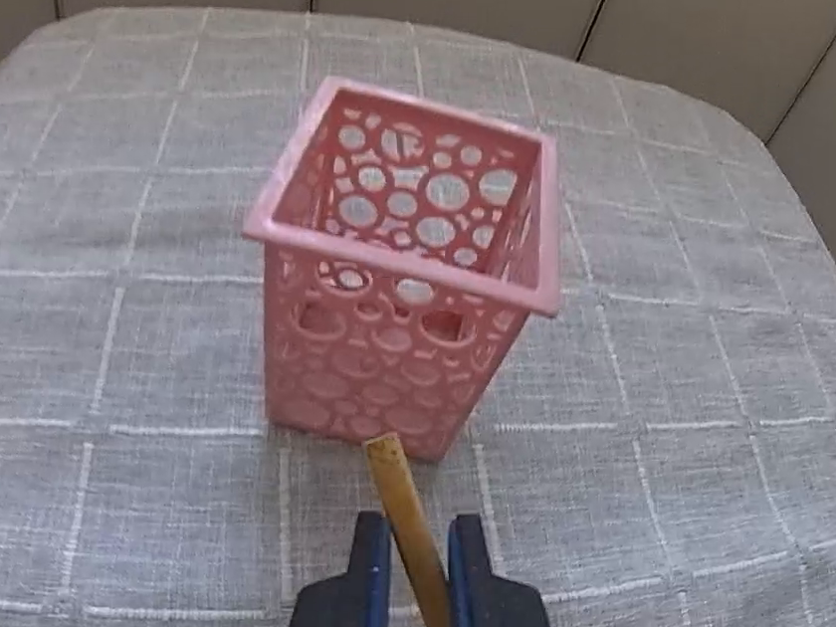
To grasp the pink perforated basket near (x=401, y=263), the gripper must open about 74 mm.
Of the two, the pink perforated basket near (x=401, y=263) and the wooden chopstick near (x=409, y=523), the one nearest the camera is the wooden chopstick.
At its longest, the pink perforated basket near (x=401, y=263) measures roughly 117 mm.
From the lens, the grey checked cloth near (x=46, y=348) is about 207 mm away.
